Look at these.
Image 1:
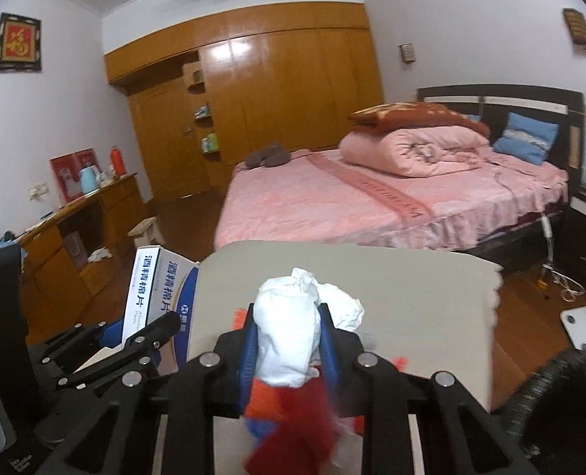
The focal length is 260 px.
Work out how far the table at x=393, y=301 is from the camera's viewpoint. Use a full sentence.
The distance from the camera to the table at x=393, y=301 is 14.0 in.
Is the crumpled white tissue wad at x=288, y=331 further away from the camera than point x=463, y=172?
no
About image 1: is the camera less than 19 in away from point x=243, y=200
no
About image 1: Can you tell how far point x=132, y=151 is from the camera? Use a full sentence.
Point x=132, y=151 lies at roughly 121.6 in from the camera.
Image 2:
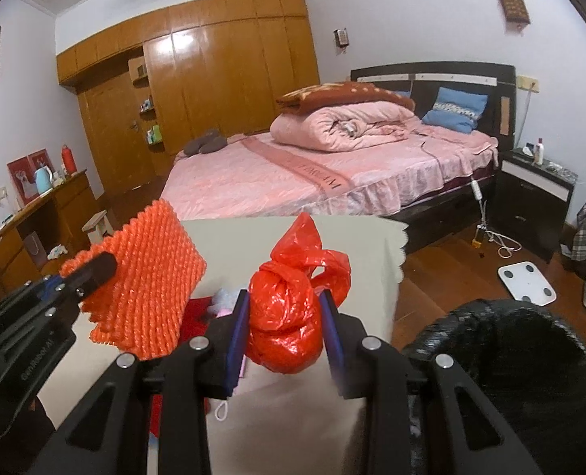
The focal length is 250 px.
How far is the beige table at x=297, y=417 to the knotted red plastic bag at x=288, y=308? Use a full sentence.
Measured in 3D, the distance from the beige table at x=297, y=417 to the knotted red plastic bag at x=288, y=308 is 6.5 in.
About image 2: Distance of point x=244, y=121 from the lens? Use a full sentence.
The image puts point x=244, y=121 at a depth of 117.7 in.
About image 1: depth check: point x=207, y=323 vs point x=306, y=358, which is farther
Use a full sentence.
Out of point x=207, y=323 and point x=306, y=358, the one further from the camera is point x=207, y=323.
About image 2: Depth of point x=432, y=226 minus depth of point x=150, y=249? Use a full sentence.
The range offset of point x=432, y=226 beyond point x=150, y=249 is 35.7 in.
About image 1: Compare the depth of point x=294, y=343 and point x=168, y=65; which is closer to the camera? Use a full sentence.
Weighing point x=294, y=343 against point x=168, y=65 for camera distance, the nearer is point x=294, y=343.
